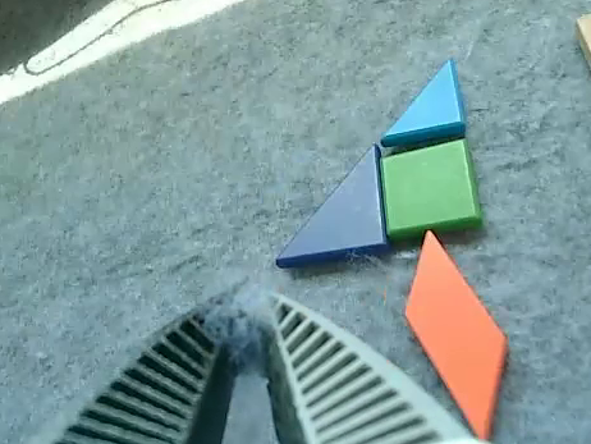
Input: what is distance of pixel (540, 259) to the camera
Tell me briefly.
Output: From where the picture was taken, pixel (540, 259) is about 20.5 cm away.
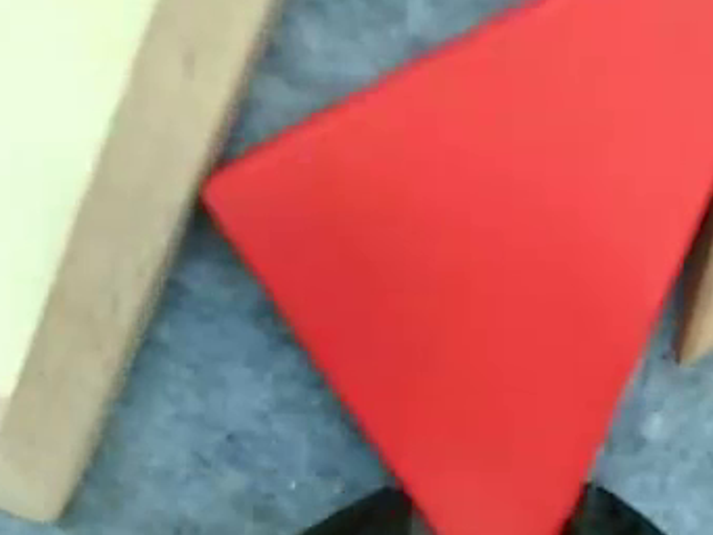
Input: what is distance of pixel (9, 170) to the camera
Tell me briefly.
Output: From where the picture was taken, pixel (9, 170) is about 10.4 cm away.
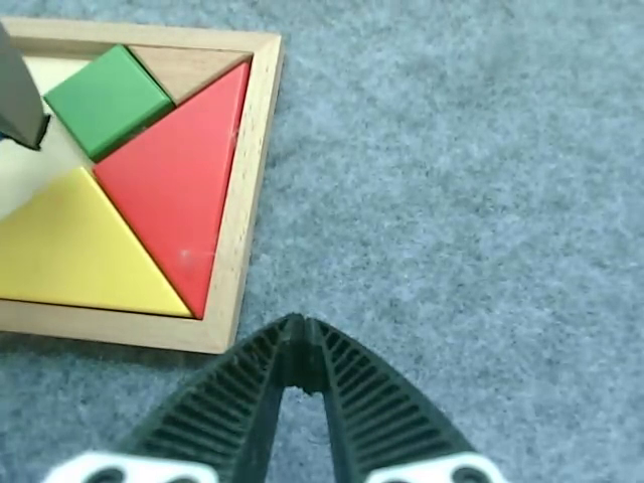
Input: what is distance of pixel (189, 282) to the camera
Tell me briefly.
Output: From where the picture was taken, pixel (189, 282) is about 14.5 cm away.
